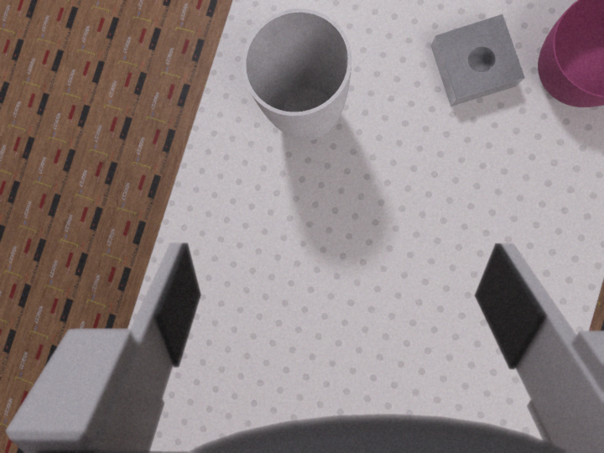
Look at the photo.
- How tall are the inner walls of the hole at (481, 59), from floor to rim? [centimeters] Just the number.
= 1.6
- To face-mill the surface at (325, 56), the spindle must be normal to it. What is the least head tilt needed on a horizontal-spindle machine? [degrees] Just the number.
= 5
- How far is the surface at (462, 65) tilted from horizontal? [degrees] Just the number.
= 0
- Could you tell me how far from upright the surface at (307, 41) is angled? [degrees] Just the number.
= 3
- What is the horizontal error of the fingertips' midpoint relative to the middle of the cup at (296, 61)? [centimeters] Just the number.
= 17.9
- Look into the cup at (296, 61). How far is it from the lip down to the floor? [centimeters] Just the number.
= 12.8
